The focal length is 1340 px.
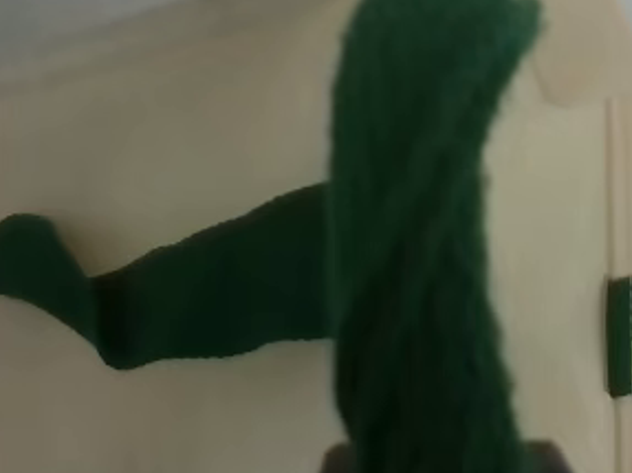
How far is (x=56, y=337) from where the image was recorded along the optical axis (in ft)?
1.502

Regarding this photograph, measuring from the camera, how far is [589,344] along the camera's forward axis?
46.9cm

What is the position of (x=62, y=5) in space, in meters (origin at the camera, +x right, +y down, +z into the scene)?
(-0.097, -0.089, 0.519)

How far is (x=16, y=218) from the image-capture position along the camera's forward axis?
468 mm

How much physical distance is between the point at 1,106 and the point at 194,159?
0.092m

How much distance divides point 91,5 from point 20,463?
0.177 meters

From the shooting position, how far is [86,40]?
0.489 meters

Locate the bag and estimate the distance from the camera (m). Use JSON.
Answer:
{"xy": [131, 449], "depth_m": 0.439}

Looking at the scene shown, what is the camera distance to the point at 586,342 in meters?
0.470

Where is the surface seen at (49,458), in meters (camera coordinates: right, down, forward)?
(-0.088, 0.073, 0.452)

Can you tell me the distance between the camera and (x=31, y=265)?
1.490ft

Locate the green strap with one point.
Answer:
[426,276]

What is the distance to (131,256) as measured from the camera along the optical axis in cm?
44.8

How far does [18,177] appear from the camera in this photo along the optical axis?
1.582ft
